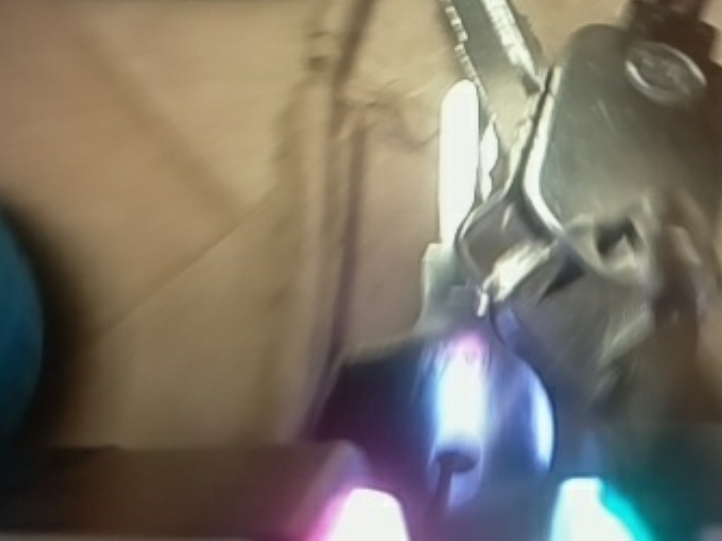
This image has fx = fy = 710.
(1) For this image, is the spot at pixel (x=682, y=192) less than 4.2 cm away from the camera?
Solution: no
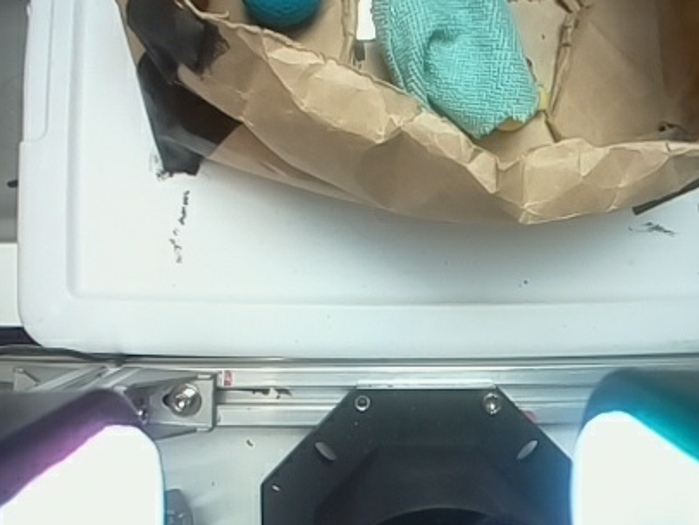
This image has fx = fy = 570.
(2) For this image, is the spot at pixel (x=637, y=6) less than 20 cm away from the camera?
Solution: no
